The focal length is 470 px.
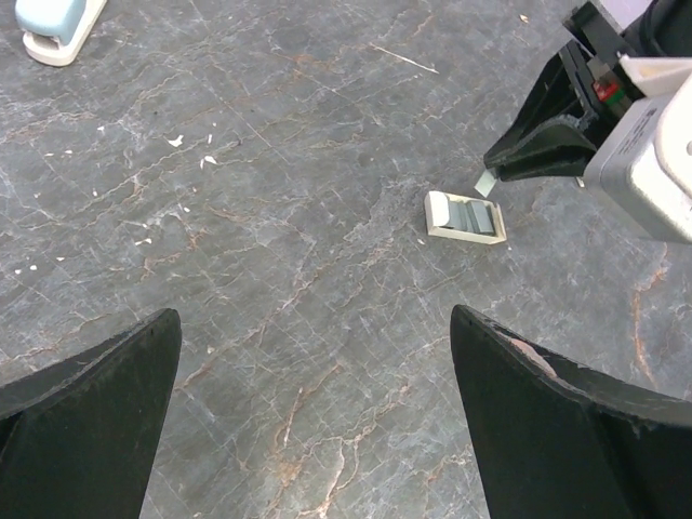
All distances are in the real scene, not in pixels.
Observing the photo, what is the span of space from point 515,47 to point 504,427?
496mm

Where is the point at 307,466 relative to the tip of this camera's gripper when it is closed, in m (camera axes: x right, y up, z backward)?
(-0.010, -0.093, -0.101)

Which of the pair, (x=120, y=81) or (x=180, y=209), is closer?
(x=180, y=209)

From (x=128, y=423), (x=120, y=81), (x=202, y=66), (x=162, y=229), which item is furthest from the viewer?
(x=202, y=66)

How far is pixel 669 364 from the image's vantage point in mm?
385

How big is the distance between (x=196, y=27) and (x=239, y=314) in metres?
0.230

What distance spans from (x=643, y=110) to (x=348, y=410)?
202 millimetres

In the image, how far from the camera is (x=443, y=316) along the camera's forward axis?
32.4cm

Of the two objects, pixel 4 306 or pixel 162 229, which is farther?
pixel 162 229

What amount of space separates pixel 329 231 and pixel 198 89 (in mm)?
140

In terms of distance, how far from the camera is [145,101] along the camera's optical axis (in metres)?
0.308

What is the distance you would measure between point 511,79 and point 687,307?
26.4 centimetres

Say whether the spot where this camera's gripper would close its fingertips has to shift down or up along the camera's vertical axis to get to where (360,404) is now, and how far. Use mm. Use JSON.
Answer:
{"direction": "down", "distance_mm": 67}

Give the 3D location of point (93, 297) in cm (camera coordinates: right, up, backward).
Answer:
(-13.7, -2.1, -24.4)

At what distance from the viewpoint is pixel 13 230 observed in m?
0.243

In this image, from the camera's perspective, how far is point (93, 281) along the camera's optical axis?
9.75 inches

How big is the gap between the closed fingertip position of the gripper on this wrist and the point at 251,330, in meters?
0.131

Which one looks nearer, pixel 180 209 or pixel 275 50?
pixel 180 209

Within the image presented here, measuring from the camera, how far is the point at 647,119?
16.5 cm

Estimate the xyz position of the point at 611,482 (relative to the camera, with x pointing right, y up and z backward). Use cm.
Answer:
(3.8, -3.2, -7.0)

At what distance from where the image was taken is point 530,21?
539 mm

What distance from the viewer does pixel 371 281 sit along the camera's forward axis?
1.030 feet

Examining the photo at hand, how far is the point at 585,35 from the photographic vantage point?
0.246 m

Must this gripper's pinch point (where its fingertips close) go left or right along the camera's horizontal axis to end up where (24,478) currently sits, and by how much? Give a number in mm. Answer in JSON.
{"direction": "left", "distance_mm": 38}

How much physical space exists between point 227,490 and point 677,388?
350 millimetres

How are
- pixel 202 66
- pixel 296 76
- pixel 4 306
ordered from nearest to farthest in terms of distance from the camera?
pixel 4 306, pixel 202 66, pixel 296 76

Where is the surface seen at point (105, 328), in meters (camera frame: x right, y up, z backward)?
(-0.128, -0.036, -0.240)
